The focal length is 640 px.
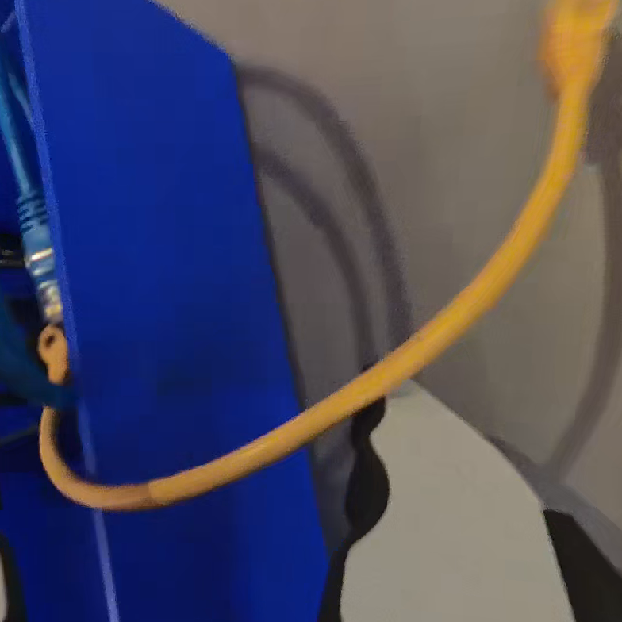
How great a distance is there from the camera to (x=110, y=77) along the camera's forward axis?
0.625ft

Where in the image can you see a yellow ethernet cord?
(450, 311)

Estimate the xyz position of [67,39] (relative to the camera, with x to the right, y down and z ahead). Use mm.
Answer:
(-68, -73, 179)

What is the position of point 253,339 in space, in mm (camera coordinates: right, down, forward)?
(-21, 11, 211)

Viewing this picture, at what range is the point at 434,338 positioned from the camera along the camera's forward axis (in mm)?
122

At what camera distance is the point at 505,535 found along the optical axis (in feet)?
0.29

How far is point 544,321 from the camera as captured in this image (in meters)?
0.19

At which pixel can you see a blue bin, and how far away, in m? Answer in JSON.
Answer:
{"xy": [161, 228], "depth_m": 0.187}

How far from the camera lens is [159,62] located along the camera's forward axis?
0.21m

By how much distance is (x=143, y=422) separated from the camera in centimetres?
15.5

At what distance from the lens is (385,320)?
0.708 feet

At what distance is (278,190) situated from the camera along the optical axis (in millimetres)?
246
